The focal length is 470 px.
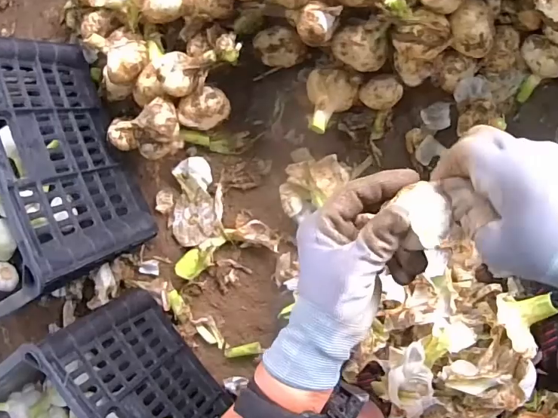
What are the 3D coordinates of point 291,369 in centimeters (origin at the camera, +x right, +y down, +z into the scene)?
(0.7, 11.2, 31.3)

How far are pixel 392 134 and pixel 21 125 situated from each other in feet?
1.366

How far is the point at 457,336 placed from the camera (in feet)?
1.483

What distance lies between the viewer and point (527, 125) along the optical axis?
0.472m

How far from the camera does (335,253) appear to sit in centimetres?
30.5

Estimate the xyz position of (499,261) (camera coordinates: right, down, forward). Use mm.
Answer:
(131, 34, 256)

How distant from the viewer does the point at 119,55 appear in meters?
0.497

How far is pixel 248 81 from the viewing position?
1.786ft

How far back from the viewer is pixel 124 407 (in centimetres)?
49.1

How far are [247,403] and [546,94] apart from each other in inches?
17.34

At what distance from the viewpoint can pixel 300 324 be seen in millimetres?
317

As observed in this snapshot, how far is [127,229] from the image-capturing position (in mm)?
546

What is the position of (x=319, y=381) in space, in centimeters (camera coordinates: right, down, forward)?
(2.6, 12.4, 31.6)

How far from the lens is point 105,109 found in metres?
0.600
